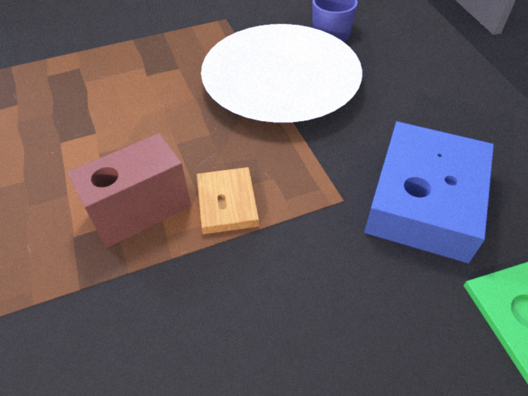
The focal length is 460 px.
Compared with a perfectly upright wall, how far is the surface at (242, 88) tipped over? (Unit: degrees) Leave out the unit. 89
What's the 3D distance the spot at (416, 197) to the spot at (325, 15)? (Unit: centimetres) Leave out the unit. 29.9
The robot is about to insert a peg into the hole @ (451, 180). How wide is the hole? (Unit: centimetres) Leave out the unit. 1.2
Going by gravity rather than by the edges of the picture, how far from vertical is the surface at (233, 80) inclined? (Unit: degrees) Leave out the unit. 68
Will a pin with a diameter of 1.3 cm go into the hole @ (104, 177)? yes
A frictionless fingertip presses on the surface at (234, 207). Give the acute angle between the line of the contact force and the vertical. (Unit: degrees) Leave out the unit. 0
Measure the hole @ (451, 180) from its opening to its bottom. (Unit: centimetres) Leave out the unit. 0.7
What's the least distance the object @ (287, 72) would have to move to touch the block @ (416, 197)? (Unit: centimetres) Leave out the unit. 6.3
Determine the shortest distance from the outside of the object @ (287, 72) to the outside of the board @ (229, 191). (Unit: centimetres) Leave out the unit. 5.8
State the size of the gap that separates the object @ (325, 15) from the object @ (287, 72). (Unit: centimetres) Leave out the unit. 1.0
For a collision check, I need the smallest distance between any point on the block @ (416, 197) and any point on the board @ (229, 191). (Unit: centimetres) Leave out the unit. 9.7
